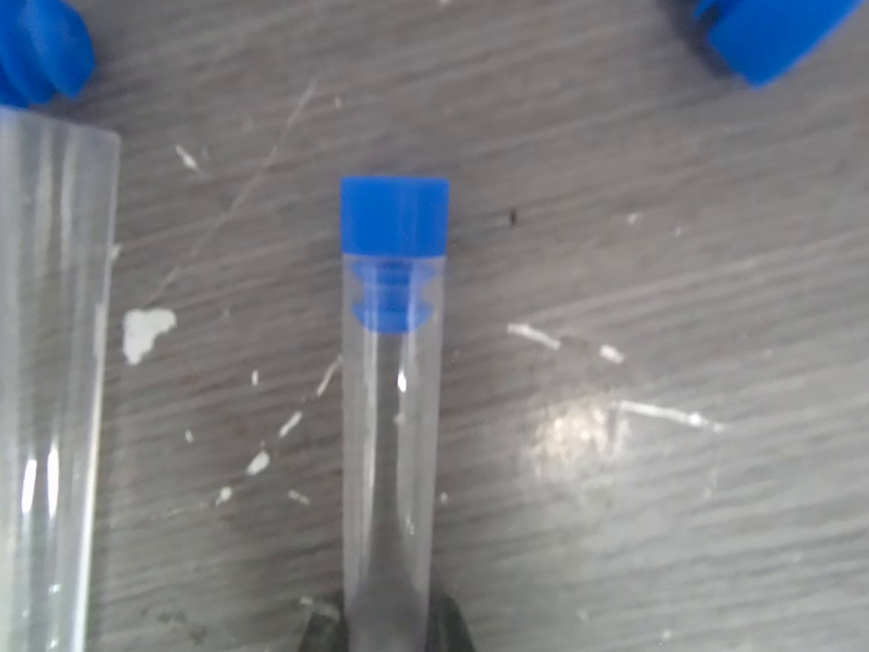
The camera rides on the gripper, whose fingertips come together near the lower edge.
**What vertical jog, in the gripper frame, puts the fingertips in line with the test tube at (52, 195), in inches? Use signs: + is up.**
2.8

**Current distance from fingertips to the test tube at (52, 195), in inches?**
3.5

